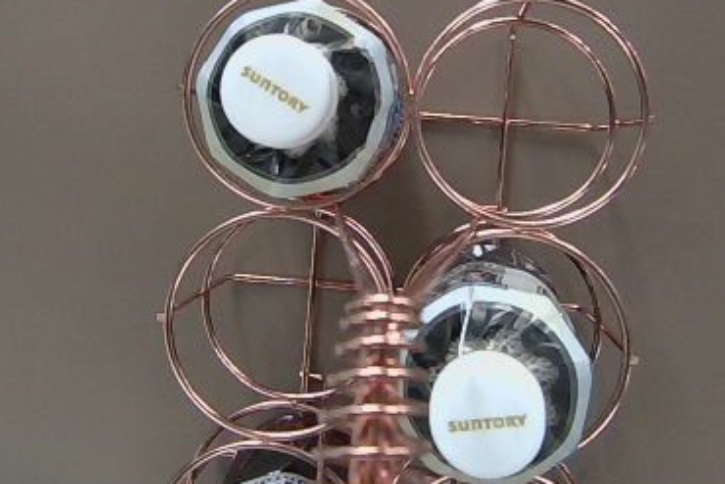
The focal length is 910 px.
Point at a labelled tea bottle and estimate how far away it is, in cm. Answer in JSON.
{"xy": [506, 387], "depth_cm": 23.6}
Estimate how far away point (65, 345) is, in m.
0.466
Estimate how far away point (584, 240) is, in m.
0.443
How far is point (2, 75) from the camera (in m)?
0.472
